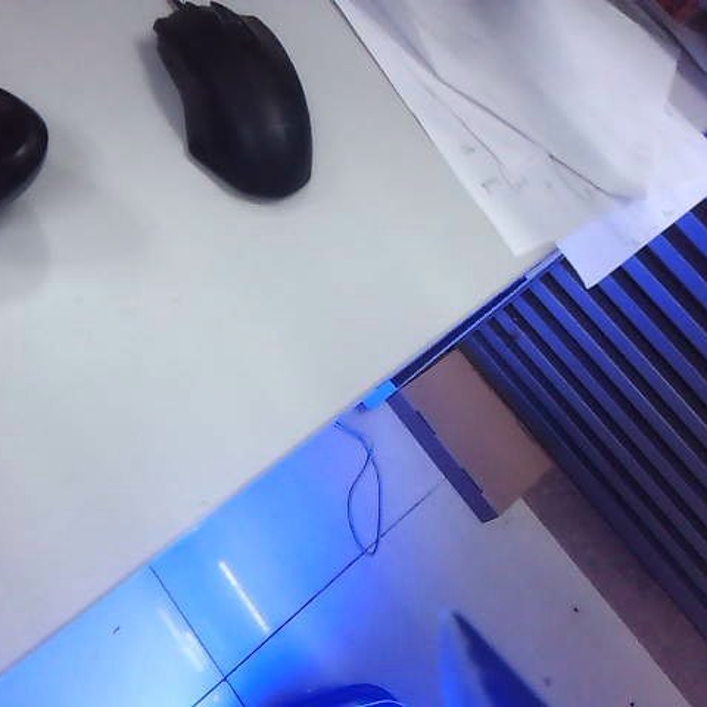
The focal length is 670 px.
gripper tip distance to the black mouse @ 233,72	0.29 m
